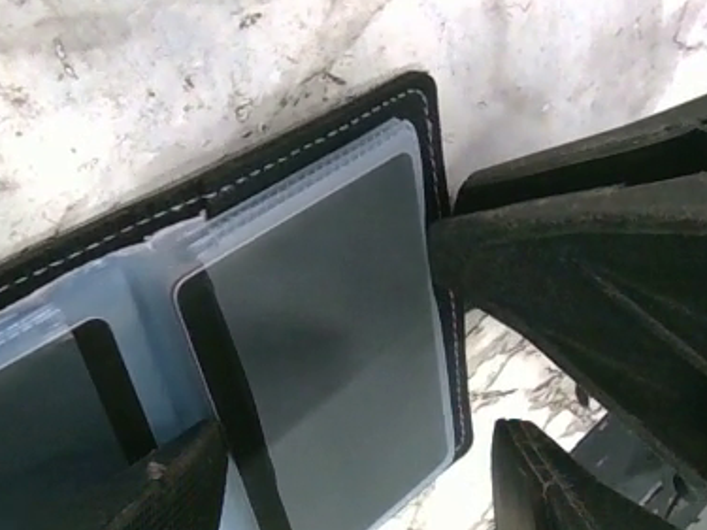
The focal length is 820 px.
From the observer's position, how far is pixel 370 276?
6.43 inches

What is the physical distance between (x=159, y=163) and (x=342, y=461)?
0.246 ft

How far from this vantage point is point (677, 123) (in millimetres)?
150

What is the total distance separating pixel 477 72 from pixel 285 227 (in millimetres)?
63

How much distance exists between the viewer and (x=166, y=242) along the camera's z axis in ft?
0.437

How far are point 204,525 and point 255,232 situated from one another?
0.162 ft

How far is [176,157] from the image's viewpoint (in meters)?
0.137

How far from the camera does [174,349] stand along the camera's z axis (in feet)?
0.449

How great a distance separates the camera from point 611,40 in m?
0.213

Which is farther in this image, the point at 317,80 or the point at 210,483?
the point at 317,80

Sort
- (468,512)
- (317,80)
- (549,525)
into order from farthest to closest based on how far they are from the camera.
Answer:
(468,512), (317,80), (549,525)

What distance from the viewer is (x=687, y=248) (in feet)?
0.438

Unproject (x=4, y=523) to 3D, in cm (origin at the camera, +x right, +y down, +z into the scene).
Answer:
(-5.3, 3.9, 12.3)

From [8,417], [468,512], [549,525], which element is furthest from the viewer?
[468,512]

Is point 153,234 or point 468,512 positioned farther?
point 468,512

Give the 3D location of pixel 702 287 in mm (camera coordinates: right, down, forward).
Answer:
(59, 4, 136)

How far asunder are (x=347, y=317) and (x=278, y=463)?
0.032m

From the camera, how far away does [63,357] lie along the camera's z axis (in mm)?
124

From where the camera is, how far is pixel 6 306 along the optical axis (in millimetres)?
120

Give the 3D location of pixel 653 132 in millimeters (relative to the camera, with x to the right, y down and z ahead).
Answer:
(56, -25, 153)

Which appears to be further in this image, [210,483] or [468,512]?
[468,512]

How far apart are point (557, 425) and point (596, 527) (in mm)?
177

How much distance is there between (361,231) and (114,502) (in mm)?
75
